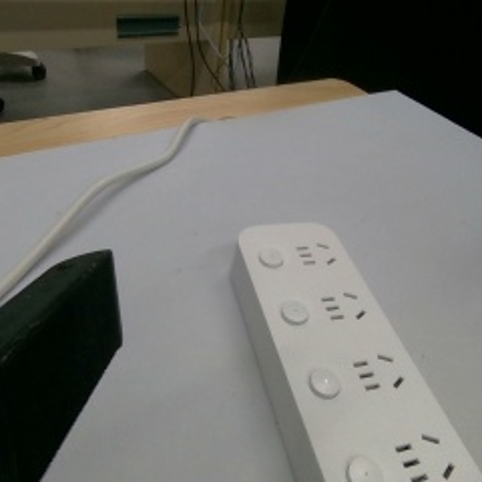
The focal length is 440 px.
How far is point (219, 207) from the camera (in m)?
0.331
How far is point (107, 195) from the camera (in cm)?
32.0
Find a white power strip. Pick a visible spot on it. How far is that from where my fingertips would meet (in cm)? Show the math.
Where the fingertips would meet: at (306, 266), depth ≈ 11.2 cm
White power strip: at (366, 428), depth ≈ 18.3 cm
Ahead = object depth − fingertip depth = 18.3 − 11.2 = 7.1 cm
Right of the fingertips ≈ 3.2 cm
Down from the fingertips ≈ 7.3 cm
Straight-line distance = √(ahead² + right² + down²) = √(7.1² + 3.2² + 7.3²) = 10.7 cm
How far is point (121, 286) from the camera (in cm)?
25.8
